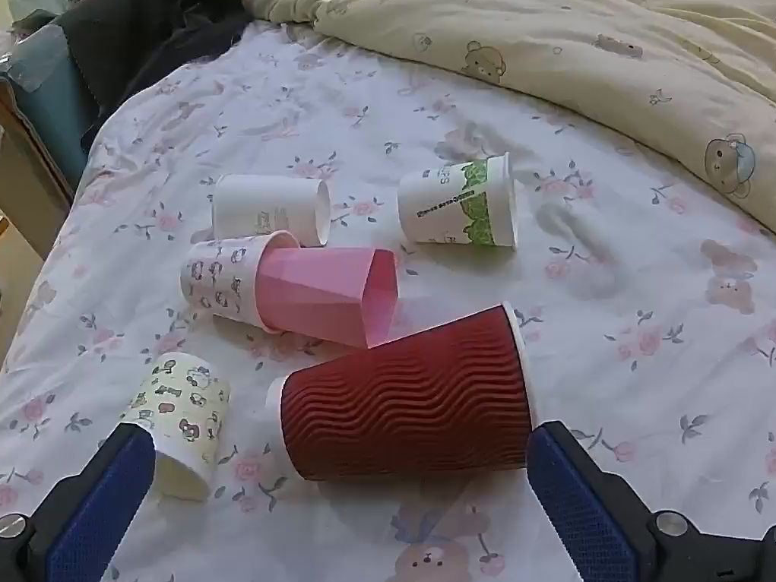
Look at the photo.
**Question:** Judging by the image, how wide do you think the red ribbed cup is, in inches?
**Answer:** 3

